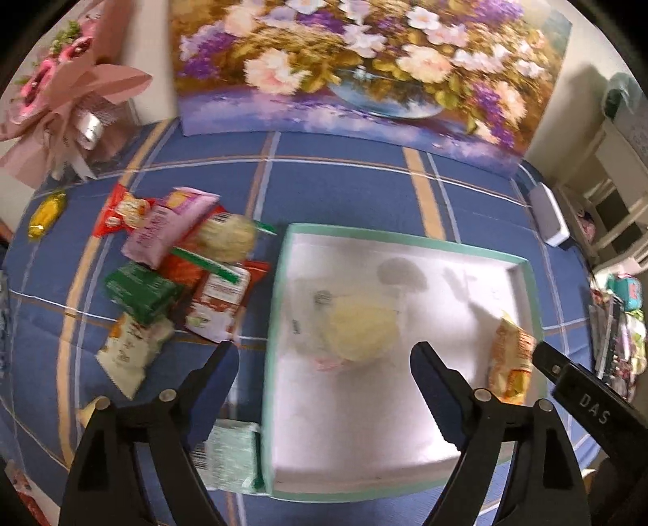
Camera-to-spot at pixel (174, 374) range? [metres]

0.18

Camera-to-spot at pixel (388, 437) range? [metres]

0.18

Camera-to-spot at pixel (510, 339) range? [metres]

0.18

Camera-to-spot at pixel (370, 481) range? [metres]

0.16

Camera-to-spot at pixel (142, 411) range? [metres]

0.05

